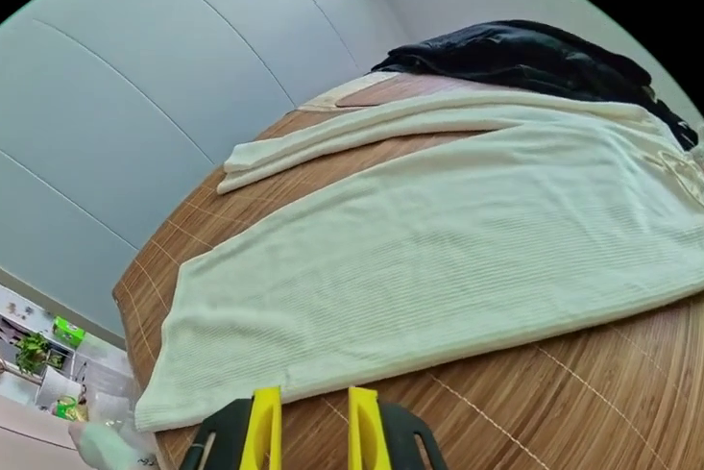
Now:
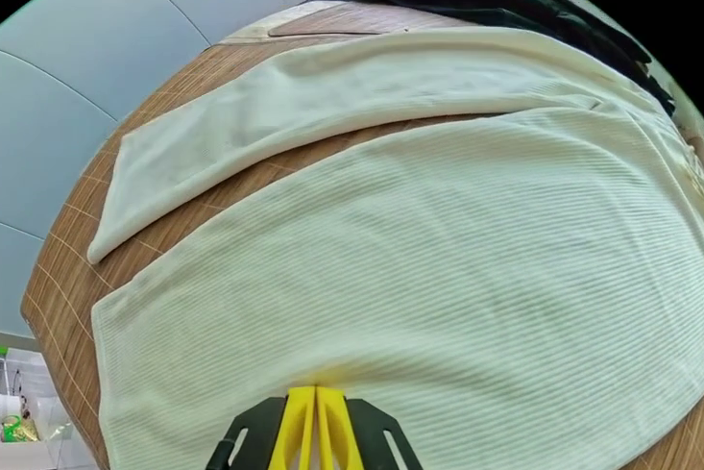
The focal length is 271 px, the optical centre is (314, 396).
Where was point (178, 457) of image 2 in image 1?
[208, 374]
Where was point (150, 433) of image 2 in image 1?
[194, 360]
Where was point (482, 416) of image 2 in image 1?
[435, 347]
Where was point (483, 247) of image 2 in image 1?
[448, 241]
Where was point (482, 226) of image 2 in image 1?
[450, 229]
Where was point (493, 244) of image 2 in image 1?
[456, 239]
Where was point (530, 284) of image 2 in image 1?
[484, 261]
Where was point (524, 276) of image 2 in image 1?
[479, 257]
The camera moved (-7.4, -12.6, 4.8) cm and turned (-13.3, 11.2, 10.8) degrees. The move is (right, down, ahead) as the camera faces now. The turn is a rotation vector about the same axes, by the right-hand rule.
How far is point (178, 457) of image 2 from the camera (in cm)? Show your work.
In image 1: (208, 374)
Lens distortion: too large to triangulate
Depth ≈ 23.8 cm
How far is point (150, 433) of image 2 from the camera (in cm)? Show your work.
In image 1: (194, 360)
Lens distortion: too large to triangulate
Depth ≈ 24.8 cm
